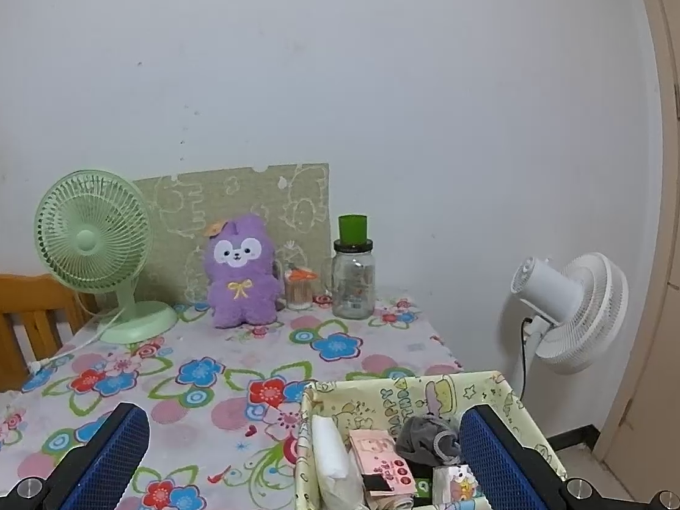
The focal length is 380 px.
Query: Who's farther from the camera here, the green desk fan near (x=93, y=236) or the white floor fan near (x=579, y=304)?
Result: the white floor fan
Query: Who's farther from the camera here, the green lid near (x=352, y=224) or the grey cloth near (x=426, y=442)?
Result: the green lid
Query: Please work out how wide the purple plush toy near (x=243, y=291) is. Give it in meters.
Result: approximately 0.125 meters
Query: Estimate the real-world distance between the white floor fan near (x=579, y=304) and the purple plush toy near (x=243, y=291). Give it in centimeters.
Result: approximately 70.0 centimeters
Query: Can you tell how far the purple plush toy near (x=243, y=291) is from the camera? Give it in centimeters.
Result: approximately 67.7 centimeters
